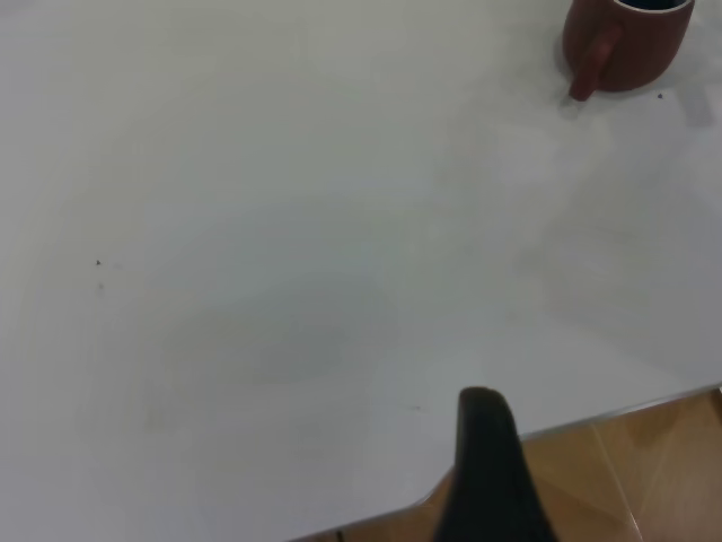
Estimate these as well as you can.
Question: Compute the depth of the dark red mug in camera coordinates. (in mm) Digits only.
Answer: 526

